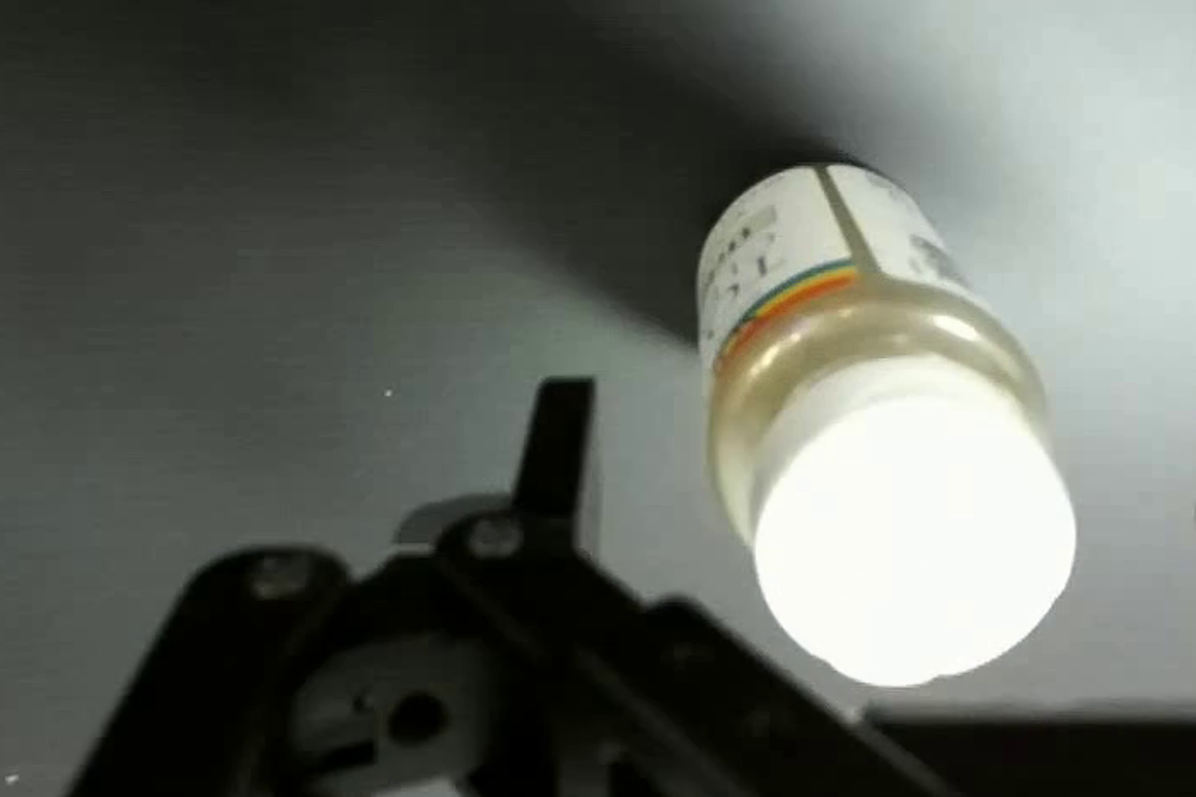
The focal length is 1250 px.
What would you say the width of the cap is? No need to be exact.

approximately 4 centimeters

What's the depth to the cap? No need to be exact.

approximately 16 centimeters

